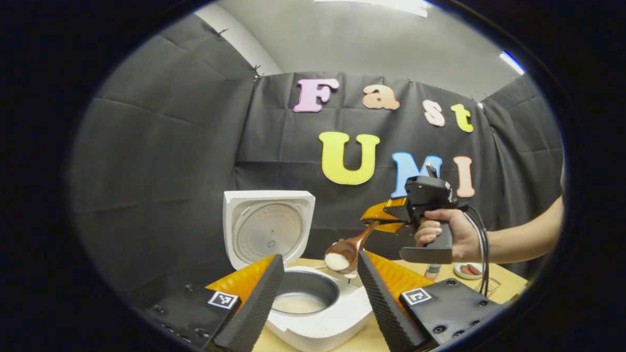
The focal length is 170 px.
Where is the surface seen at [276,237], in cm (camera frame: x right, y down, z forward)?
(-10.2, 19.2, 42.2)

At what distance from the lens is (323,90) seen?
1037 mm

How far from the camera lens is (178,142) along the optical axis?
1.851 ft

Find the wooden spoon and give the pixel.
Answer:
(342, 257)

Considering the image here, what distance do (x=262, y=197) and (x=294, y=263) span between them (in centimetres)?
64.0

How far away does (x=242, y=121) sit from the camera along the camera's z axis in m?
1.031

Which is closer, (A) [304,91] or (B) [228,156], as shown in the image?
(B) [228,156]

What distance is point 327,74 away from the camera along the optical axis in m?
1.061

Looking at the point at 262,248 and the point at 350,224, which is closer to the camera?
the point at 262,248

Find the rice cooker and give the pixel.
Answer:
(320,316)

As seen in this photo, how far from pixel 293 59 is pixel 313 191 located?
2.621 m

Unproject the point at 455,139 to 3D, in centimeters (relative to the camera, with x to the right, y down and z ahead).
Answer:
(100.0, -31.2, 82.8)

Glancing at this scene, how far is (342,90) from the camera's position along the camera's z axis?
1.022m

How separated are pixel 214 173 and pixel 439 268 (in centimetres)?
121.0

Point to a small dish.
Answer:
(467, 270)

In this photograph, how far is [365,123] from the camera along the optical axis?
968 millimetres

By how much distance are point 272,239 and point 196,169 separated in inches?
23.18

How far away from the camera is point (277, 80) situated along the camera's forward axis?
1.100 m

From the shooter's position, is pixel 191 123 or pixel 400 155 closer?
pixel 191 123

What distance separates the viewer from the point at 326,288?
37.0 centimetres

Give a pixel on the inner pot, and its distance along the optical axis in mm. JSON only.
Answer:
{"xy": [299, 298], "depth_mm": 385}
